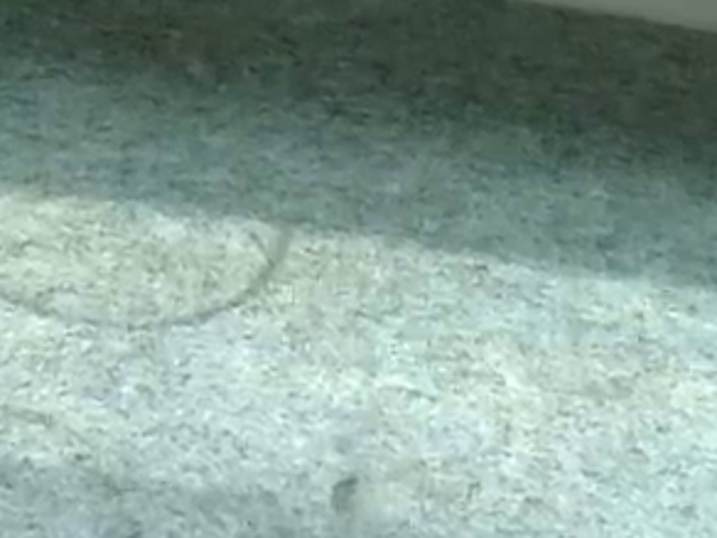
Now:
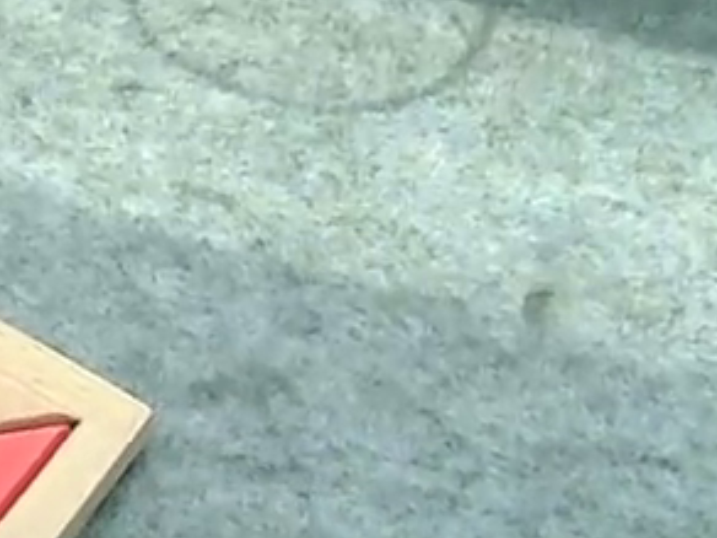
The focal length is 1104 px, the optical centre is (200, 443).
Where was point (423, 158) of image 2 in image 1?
[230, 364]
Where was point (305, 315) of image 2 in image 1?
[125, 522]
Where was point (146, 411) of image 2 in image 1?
out of view
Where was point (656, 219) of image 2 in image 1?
[448, 403]
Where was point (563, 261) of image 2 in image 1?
[365, 449]
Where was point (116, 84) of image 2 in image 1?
out of view
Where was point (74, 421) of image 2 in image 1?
out of view
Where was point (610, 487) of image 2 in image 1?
out of view
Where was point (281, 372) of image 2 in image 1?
out of view
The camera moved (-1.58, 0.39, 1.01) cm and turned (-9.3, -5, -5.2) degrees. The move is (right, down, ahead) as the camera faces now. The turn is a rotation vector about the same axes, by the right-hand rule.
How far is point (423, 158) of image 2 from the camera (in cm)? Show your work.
In image 1: (230, 364)
Lens distortion: small
Corrected for the turn = (230, 364) rotated by (9.3, 5, 5.2) degrees = (345, 187)
Shift in x = 345 - 423 = -78 px
Pixels from centre = 345 - 200 = 145 px
Depth = (focal length * move right - pixels from centre * move ahead) / shift = (1104 * (-1.58) - 145 * 1.01) / (-78) = (-1744.32 - 146.45) / (-78) = -1890.77 / (-78) = 24.2 cm
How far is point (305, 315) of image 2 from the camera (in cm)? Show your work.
In image 1: (125, 522)
Lens distortion: small
Corrected for the turn = (125, 522) rotated by (9.3, 5, 5.2) degrees = (223, 340)
Shift in x = 223 - 305 = -82 px
Pixels from centre = 223 - 200 = 23 px
Depth = (focal length * move right - pixels from centre * move ahead) / shift = (1104 * (-1.58) - 23 * 1.01) / (-82) = (-1744.32 - 23.23) / (-82) = -1767.55 / (-82) = 21.6 cm
